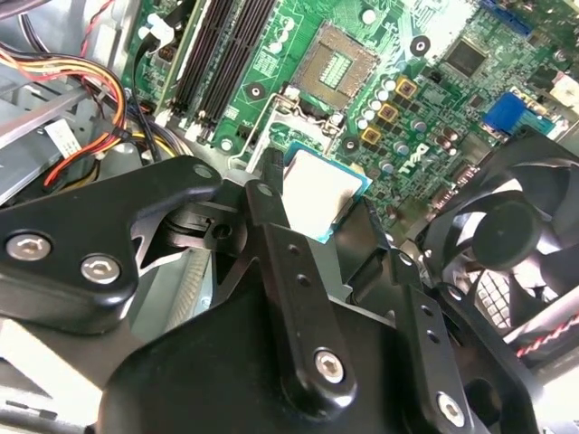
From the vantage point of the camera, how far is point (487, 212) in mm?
201

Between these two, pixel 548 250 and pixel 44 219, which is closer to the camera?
pixel 44 219

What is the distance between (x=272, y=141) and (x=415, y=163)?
4.17 inches

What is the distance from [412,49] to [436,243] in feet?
0.40

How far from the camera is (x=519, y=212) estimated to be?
0.562 ft

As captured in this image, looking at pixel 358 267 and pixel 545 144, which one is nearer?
pixel 358 267

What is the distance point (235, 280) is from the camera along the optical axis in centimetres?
9.7

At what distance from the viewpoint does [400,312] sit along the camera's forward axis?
0.307 ft

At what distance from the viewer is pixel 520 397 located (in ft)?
0.28

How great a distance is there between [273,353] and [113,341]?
29mm

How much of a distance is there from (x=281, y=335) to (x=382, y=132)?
8.25 inches

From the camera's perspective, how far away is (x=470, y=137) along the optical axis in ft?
0.80

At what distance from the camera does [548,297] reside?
0.15 metres

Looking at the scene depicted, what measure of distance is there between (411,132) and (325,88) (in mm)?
69

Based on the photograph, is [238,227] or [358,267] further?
[358,267]

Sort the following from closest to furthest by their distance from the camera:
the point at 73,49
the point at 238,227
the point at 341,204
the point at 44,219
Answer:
the point at 44,219 < the point at 238,227 < the point at 341,204 < the point at 73,49

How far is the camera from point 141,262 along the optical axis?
0.10 meters

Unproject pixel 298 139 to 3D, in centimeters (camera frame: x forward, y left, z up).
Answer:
(25.4, -0.7, 5.3)

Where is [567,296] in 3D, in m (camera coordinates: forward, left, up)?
(0.135, -0.106, -0.031)

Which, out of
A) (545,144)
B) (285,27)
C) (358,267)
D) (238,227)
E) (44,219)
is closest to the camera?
(44,219)

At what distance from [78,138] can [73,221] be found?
22.5 centimetres

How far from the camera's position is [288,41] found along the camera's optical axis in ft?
0.71

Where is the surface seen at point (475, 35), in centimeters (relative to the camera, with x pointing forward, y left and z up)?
(21.4, -11.3, 10.8)
